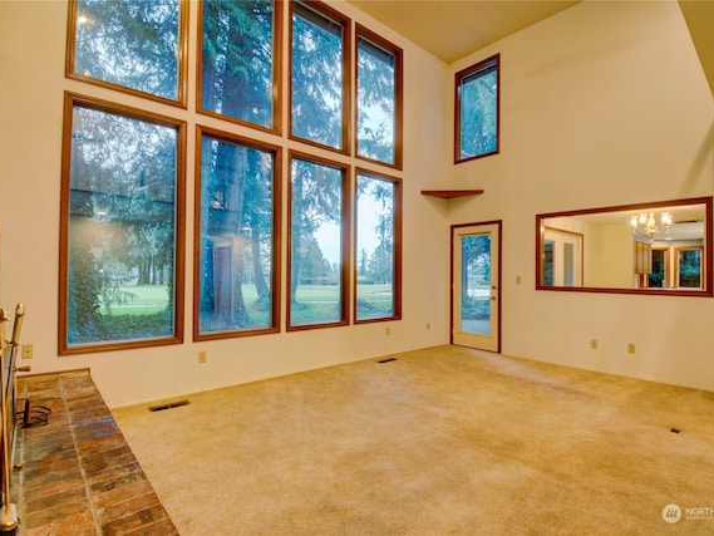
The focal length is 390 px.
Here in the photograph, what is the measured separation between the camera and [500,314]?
569 centimetres

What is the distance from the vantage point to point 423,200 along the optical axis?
6.10 m

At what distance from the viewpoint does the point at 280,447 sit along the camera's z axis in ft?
8.66

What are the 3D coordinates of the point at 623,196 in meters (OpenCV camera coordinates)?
(3.11, -0.84, 4.58)

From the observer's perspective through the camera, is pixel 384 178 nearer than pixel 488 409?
No

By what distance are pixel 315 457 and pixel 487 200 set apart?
15.1 ft

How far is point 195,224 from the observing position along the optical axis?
3760 millimetres

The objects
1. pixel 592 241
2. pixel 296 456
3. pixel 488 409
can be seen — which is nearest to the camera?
pixel 296 456

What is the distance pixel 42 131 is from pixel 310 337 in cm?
317

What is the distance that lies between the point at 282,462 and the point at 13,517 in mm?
1431

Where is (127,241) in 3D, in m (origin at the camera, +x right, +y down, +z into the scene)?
(-2.07, -0.24, 3.50)

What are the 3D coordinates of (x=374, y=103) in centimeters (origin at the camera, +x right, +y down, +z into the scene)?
(25, -238, 563)

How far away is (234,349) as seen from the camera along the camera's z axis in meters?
4.03

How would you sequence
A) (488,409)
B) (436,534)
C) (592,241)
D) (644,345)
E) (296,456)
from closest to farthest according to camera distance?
(436,534)
(296,456)
(488,409)
(644,345)
(592,241)

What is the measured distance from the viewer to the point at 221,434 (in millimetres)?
2812

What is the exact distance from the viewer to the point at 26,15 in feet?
9.82

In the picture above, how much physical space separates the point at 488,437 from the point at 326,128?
3959 millimetres

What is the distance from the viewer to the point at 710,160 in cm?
399

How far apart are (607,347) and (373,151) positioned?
12.8 ft

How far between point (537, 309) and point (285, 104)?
164 inches

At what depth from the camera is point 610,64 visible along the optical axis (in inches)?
185

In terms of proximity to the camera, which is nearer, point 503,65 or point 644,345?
point 644,345

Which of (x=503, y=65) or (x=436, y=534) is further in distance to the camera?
(x=503, y=65)
